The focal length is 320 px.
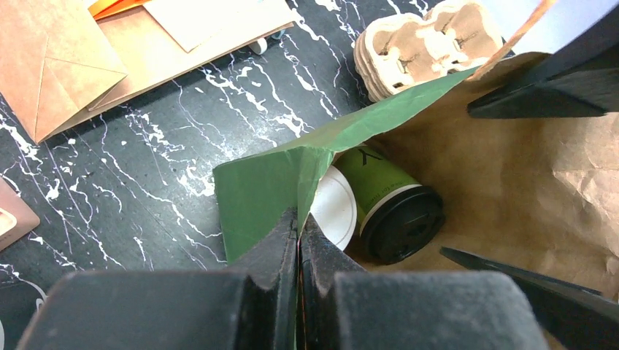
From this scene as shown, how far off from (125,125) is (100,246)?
5.11 inches

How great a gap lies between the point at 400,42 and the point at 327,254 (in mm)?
402

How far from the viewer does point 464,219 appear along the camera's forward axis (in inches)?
11.36

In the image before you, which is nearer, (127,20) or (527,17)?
(127,20)

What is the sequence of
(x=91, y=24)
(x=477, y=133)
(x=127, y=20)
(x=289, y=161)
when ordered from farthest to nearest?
(x=127, y=20), (x=91, y=24), (x=477, y=133), (x=289, y=161)

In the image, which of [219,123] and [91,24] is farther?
[219,123]

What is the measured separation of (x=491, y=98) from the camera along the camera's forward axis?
6.94 inches

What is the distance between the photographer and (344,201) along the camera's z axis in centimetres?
27.3

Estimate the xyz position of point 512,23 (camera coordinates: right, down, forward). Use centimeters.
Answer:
(36.6, -27.1, 54.7)

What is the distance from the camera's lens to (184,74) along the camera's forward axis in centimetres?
36.8

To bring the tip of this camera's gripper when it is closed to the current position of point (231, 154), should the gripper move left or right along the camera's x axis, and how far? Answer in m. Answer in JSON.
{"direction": "left", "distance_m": 0.083}

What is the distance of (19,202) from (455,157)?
1.352ft

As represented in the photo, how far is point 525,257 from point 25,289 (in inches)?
17.38

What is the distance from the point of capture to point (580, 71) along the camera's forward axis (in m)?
0.129

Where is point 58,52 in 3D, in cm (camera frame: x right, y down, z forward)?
(-22.5, -11.6, 28.6)

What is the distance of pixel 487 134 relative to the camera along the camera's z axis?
0.254 meters

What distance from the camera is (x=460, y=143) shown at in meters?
0.277

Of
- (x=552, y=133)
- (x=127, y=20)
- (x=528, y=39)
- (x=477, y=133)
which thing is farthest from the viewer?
(x=528, y=39)

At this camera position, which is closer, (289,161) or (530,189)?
(289,161)

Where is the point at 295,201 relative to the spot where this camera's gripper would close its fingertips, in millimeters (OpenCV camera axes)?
(-1, -7, -8)

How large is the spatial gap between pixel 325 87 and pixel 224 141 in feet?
0.505

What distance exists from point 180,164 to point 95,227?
4.18 inches

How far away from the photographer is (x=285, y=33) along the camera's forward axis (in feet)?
1.355

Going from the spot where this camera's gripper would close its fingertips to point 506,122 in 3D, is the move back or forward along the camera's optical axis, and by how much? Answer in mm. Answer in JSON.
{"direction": "forward", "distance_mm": 89}

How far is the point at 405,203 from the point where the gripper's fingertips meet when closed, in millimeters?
163

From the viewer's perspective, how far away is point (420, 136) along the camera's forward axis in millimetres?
312

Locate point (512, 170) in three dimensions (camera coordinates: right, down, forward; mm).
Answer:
(162, -5, 243)
